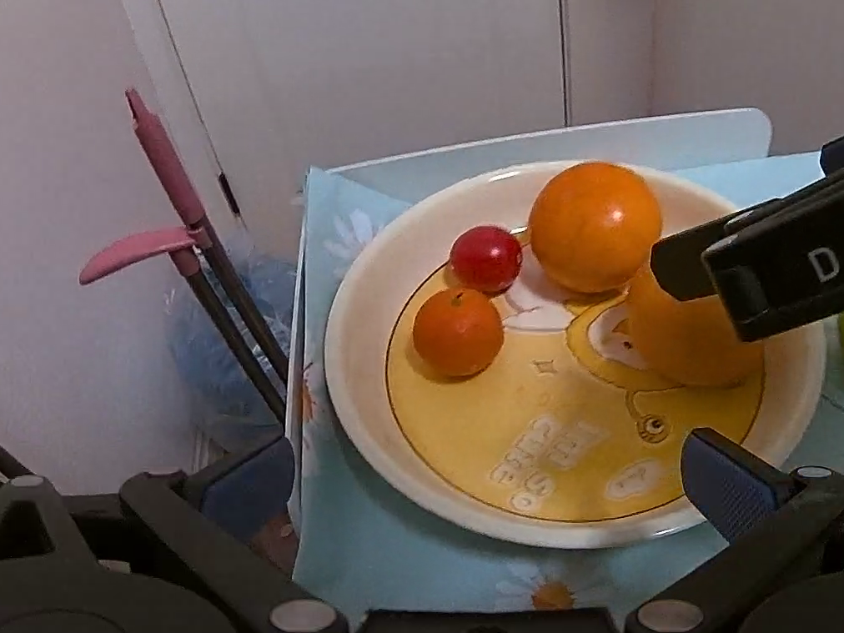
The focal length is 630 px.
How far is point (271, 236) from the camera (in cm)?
140.3
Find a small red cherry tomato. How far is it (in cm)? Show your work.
Location: (484, 258)
Opposite edges: (452, 246), (520, 268)
Size in pixels = √((520 - 452)² + (268 - 246)²) = 71 px
True size ≈ 3.2 cm
Depth = focal length × true size / size in pixels = 630 × 3.2 / 71 = 28.4 cm
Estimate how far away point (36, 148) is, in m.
0.673
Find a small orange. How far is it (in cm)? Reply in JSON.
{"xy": [595, 224], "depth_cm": 25.8}
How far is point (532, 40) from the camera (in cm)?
116.9
